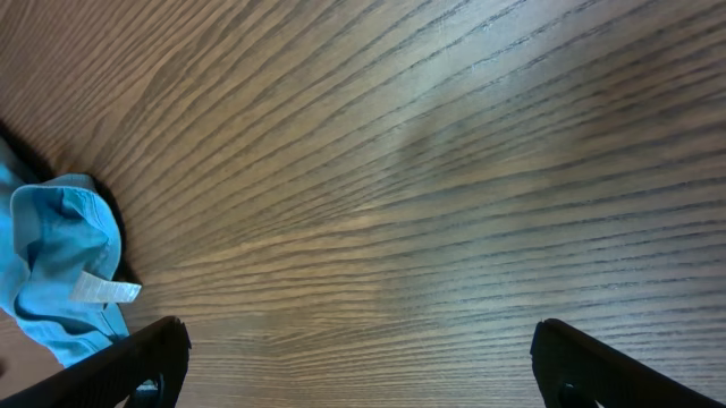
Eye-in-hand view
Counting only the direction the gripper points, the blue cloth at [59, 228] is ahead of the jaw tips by 0.195m.
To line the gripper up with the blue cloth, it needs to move 0.253m to the left.
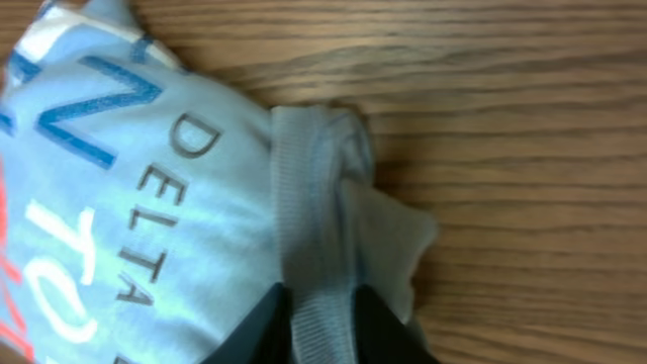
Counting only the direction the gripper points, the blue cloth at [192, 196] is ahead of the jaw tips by 0.020m.
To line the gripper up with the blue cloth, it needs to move 0.040m to the left.
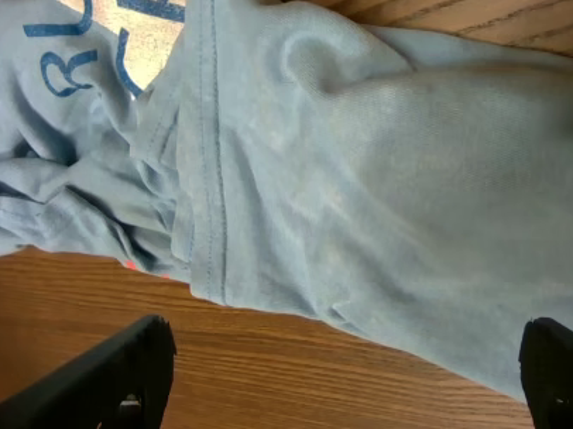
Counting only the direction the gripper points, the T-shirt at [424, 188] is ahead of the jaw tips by 0.090m.
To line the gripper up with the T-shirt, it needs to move 0.030m to the right.
